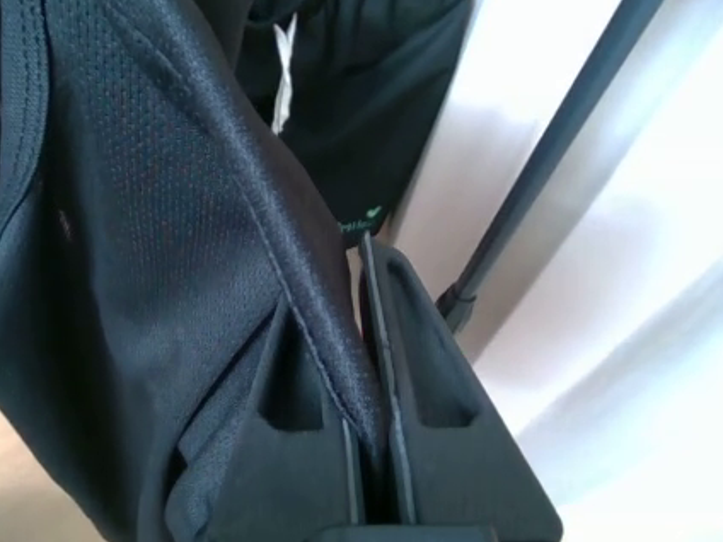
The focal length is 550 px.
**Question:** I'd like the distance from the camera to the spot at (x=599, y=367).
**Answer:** 0.738 m

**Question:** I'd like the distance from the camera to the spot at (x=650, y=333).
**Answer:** 0.659 m

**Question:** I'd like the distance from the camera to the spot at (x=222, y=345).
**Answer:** 0.122 m

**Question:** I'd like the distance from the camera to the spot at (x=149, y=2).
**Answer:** 0.094 m

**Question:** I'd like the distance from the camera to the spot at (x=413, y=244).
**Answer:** 0.778 m

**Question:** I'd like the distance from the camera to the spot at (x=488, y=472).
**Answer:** 0.078 m

